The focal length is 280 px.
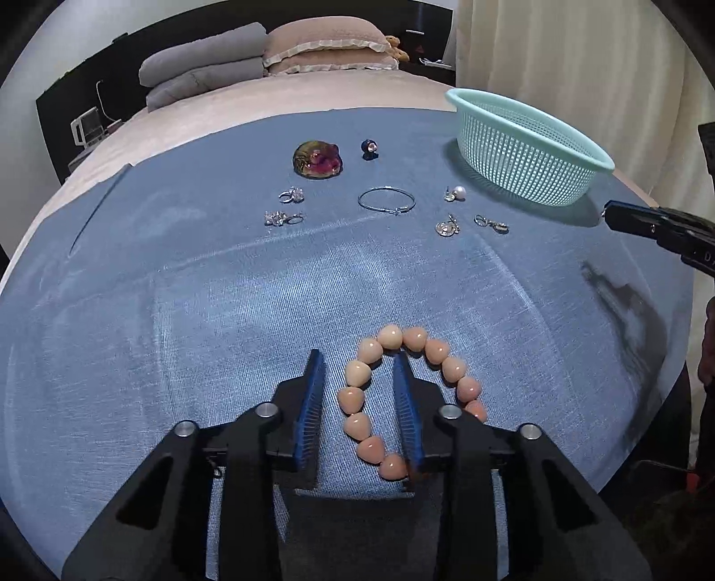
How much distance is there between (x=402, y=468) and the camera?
0.088m

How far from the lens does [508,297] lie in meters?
0.142

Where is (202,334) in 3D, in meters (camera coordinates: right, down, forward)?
(-0.077, 0.023, 0.121)

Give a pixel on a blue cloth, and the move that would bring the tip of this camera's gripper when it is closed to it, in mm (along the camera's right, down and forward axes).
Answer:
(224, 291), offset (-71, -34, 7)

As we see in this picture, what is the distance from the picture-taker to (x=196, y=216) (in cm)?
18.6

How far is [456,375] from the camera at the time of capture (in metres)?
0.109

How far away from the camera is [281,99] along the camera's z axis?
1.512 feet

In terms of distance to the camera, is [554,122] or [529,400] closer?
[529,400]

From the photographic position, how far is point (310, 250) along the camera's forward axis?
15.9cm

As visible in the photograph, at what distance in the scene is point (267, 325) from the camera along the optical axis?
127mm

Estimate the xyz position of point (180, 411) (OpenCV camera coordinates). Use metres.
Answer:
(-0.080, 0.055, 0.098)

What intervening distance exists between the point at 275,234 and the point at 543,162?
221 millimetres

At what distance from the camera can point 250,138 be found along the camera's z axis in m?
0.292

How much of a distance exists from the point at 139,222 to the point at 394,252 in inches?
8.72

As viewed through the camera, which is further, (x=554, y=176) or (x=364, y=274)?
(x=554, y=176)

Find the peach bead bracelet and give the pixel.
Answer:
[358,396]

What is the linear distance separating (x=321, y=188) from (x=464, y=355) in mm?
163

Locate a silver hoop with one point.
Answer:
(387, 200)

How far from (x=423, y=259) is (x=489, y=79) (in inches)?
64.90

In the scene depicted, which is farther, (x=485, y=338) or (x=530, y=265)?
(x=530, y=265)

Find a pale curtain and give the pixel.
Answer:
(559, 67)

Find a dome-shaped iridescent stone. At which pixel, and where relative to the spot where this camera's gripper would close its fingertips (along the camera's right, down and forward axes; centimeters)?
(317, 160), offset (-3.2, -14.4, 8.3)
